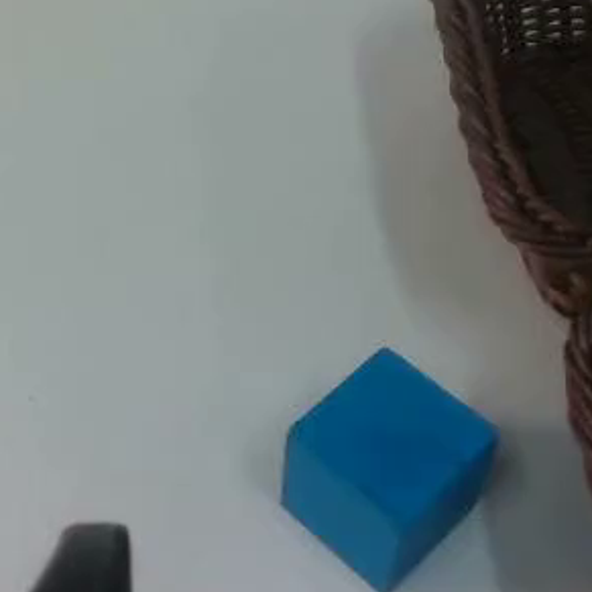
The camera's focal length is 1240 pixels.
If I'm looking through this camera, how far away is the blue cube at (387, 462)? 393 mm
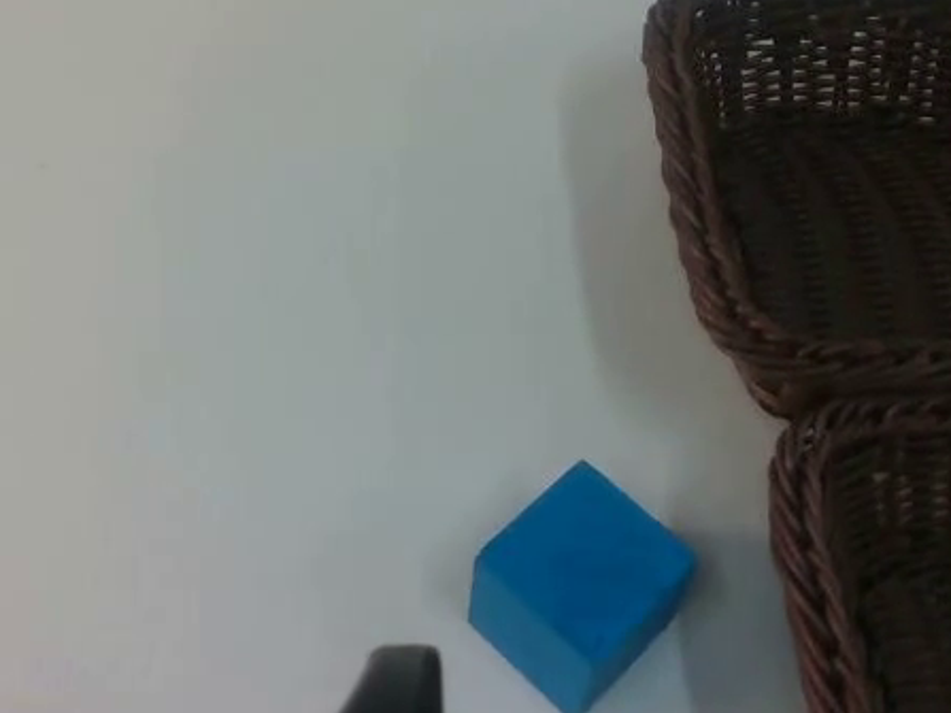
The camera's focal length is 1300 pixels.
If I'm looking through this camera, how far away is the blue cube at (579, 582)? 386 mm
